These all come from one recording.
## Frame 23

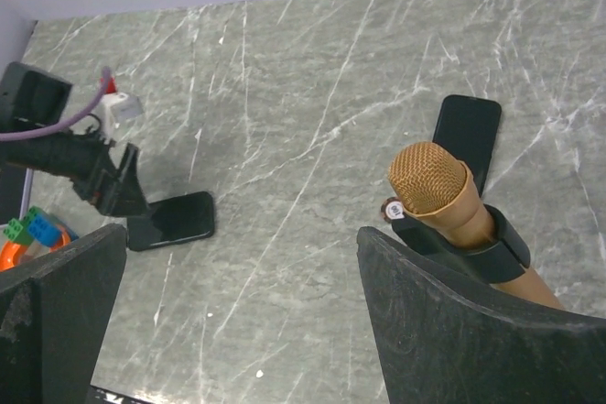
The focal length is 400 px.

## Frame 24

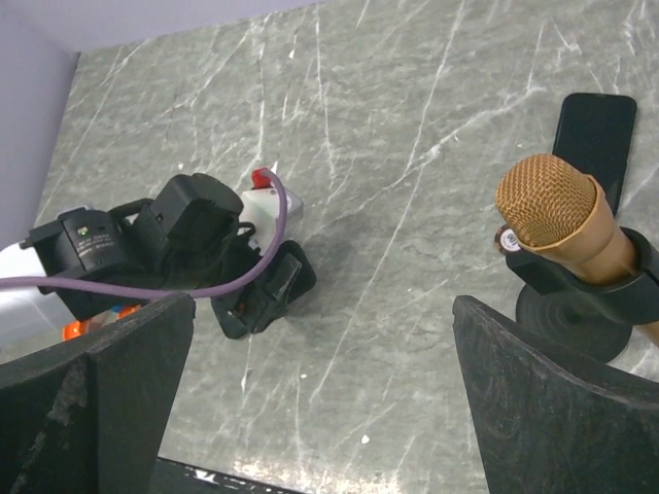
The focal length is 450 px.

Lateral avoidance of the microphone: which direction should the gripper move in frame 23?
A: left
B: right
A: left
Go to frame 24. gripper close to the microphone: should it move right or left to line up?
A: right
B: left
A: right
